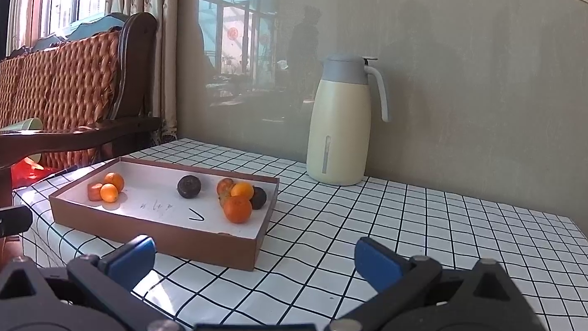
[request] To spot the dark round fruit near [188, 184] near the beginning of an edge-to-edge sweep of the photo, should the sweep begin at the left or right edge?
[a] right
[b] left
[reply] b
[request] Which side of the frame should the arm head for if it wants to touch the dark round fruit near [188, 184]: left or right?
[a] right
[b] left
[reply] b
